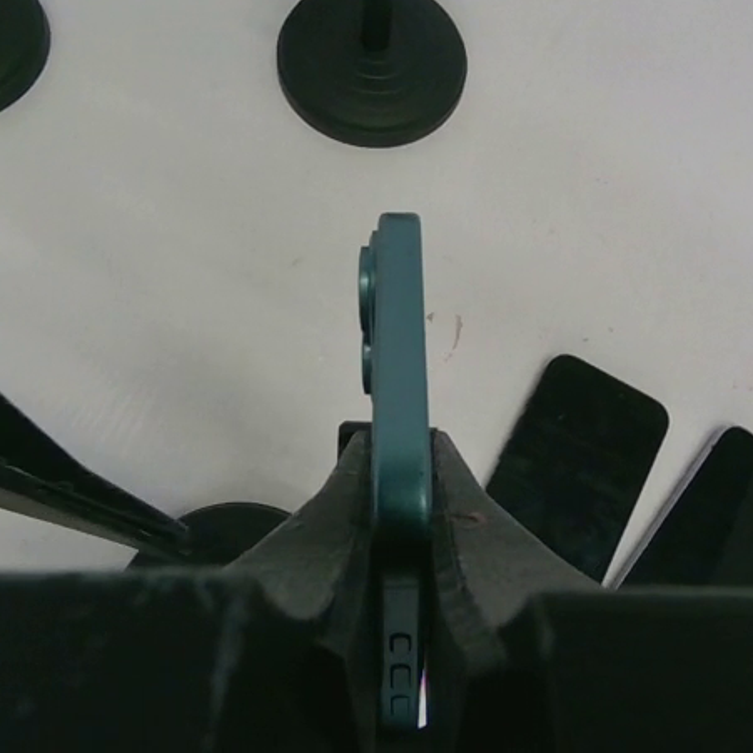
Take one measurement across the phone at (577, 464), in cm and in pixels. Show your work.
True span ≈ 7.3 cm
Edge pixels: (512, 430), (638, 496)
Span in pixels = √((638 − 512)² + (496 − 430)²) = 142 px
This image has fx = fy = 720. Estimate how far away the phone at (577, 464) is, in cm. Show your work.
Depth = focal length × true span ÷ span in pixels = 720 × 7.3 ÷ 142 = 37.0 cm
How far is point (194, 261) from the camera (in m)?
0.39
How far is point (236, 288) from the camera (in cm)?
38.5
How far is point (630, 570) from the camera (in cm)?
35.8
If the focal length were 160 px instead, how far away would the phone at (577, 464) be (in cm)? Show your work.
Depth = focal length × true span ÷ span in pixels = 160 × 7.3 ÷ 142 = 8.2 cm
